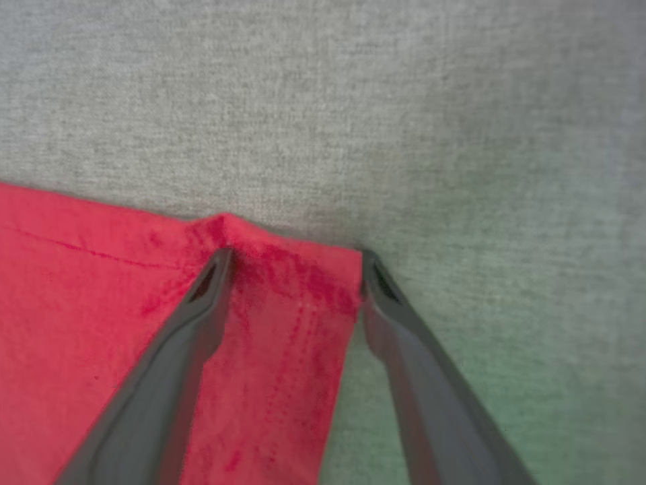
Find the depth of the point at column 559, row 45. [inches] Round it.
3 in from the camera.

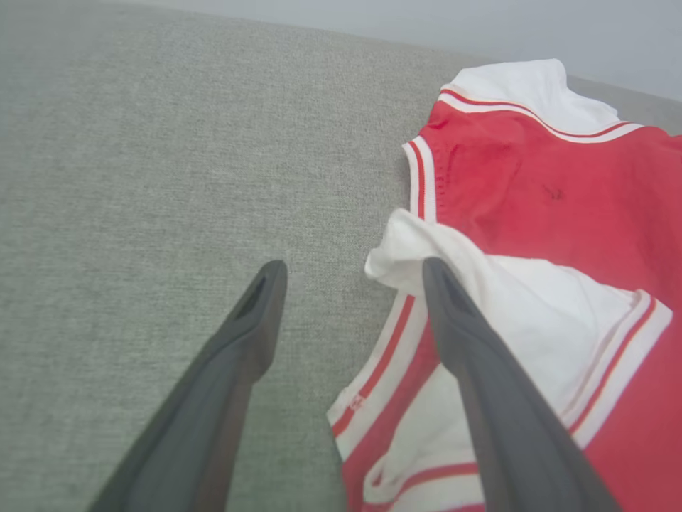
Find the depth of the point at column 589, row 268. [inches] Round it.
7 in from the camera.

